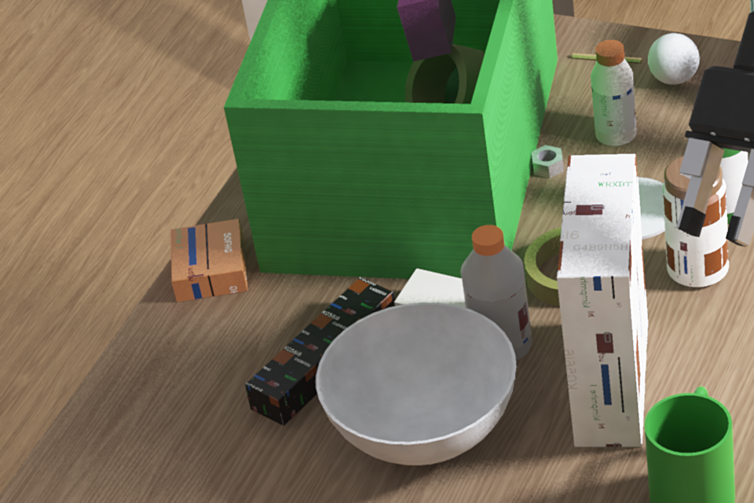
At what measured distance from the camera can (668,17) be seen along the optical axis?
392.4 cm

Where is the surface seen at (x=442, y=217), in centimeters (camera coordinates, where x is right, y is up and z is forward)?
(6.6, 3.4, 221.8)

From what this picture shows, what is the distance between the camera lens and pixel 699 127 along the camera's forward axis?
6.279 ft

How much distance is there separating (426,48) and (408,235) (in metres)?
0.227

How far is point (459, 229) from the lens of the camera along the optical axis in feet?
7.298

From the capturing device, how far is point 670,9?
394.1 centimetres

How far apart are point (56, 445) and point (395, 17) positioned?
66.9 cm

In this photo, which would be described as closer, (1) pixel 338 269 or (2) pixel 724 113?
(2) pixel 724 113

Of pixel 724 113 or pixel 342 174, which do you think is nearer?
pixel 724 113

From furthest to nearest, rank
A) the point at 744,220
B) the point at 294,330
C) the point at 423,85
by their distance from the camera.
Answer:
1. the point at 423,85
2. the point at 294,330
3. the point at 744,220

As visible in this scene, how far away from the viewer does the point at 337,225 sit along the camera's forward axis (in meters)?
2.256

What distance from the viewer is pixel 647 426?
1.952 metres

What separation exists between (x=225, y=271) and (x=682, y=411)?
538 mm

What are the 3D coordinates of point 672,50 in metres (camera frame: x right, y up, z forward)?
(0.325, 0.221, 2.433)

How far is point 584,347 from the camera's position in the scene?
198.9 cm

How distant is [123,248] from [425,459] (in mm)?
1689

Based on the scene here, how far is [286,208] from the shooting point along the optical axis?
2.255 meters

